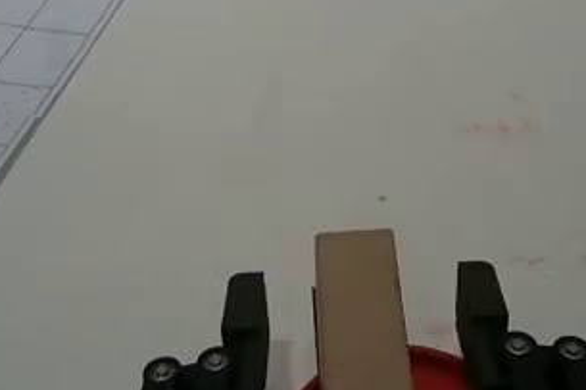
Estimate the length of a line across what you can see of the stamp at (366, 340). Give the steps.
Real size ≈ 1.8 cm
Opposite edges: (318, 346), (406, 336)
Size in pixels = √((406 − 318)² + (346 − 336)²) = 89 px
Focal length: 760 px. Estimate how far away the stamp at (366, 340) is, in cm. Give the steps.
Depth = focal length × real size ÷ size in pixels = 760 × 1.8 ÷ 89 = 15.4 cm
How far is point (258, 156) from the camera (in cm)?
24.0
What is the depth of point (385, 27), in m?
0.286
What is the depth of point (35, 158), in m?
0.236
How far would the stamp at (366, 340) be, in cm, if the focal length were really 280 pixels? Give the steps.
Depth = focal length × real size ÷ size in pixels = 280 × 1.8 ÷ 89 = 5.7 cm
